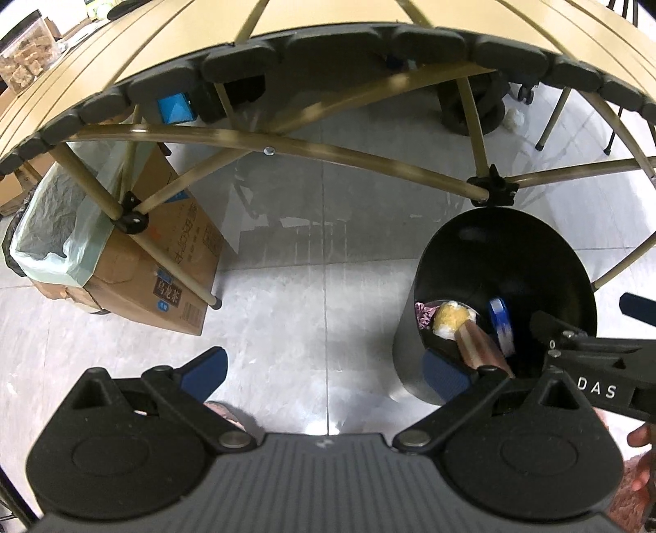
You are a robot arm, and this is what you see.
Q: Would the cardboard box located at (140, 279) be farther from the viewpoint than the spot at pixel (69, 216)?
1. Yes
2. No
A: 1
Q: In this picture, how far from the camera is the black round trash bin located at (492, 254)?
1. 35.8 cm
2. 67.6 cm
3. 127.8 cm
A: 1
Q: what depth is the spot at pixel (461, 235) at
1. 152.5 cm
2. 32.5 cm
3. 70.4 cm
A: 2
